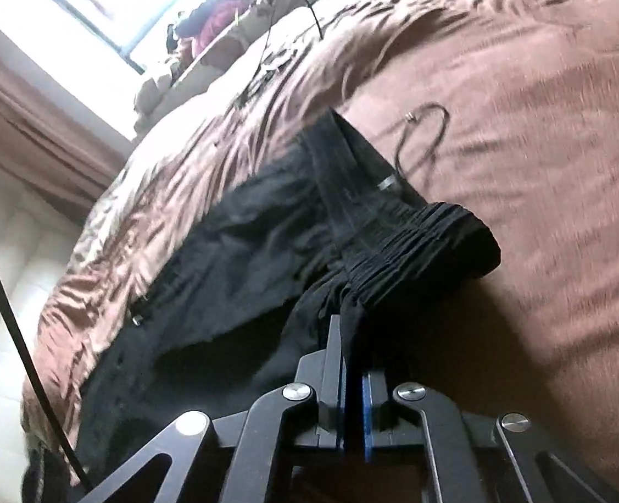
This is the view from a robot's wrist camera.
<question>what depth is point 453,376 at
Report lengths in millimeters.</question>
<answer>153 millimeters</answer>
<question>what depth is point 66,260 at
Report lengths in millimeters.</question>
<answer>1568 millimeters</answer>
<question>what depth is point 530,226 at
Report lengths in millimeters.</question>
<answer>161 millimeters</answer>
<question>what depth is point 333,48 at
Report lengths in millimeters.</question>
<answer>436 millimeters</answer>
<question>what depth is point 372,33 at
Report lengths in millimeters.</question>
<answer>398 millimeters</answer>
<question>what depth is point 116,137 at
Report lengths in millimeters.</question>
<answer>1586 millimeters</answer>
